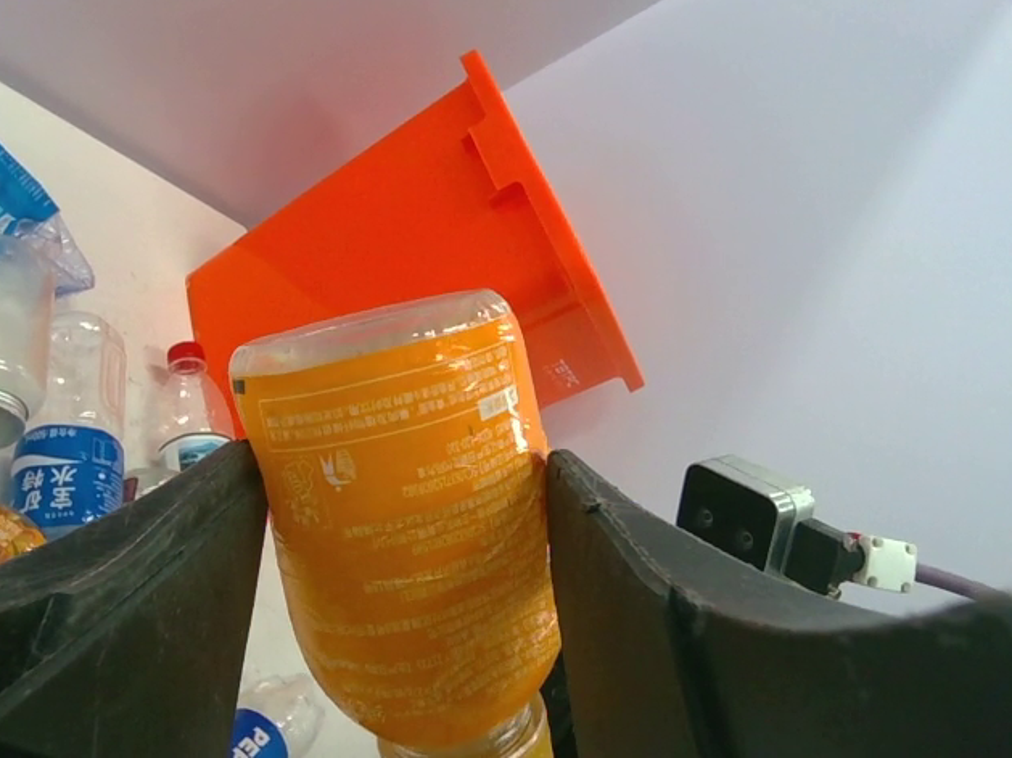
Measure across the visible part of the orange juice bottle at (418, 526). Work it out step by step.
Physical size ≈ 5.3 cm
Opposite edges: (279, 561), (543, 495)
Size in pixels = √((543 − 279)² + (561 − 495)²) = 272 px
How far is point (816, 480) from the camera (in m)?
0.737
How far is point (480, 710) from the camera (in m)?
0.132
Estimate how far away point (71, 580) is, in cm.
7.6
